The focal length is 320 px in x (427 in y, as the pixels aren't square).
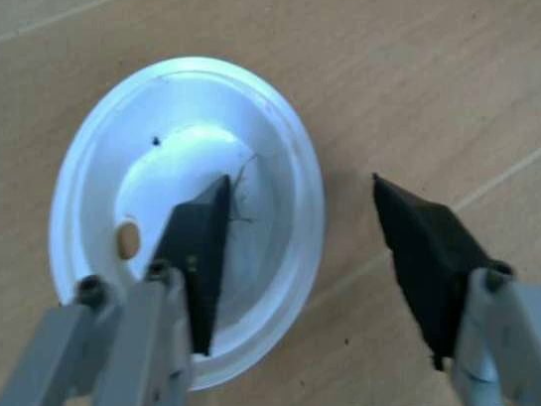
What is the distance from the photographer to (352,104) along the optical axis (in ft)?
0.475

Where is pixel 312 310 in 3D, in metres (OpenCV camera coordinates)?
(0.016, 0.031, 0.123)

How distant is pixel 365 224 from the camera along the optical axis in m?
0.131

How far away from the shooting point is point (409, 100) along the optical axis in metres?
0.147

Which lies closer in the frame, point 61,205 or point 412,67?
point 61,205

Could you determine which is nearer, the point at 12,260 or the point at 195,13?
the point at 12,260

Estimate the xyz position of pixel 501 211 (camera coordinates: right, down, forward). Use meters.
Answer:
(0.101, 0.003, 0.136)

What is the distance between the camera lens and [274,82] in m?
0.145

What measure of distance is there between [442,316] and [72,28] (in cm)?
17.5

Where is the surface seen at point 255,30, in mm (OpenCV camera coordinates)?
(-7, -63, 152)

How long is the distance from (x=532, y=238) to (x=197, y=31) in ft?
0.543

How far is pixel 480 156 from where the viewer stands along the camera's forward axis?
0.465 ft

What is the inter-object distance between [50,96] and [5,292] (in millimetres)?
63

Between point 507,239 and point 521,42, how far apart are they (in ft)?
0.270

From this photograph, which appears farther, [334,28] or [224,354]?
[334,28]

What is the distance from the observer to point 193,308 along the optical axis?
89mm

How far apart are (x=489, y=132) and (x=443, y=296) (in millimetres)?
89

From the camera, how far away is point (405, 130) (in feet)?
0.468

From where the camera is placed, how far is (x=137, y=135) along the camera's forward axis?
131mm

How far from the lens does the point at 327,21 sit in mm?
155

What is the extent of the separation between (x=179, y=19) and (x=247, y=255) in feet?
0.300
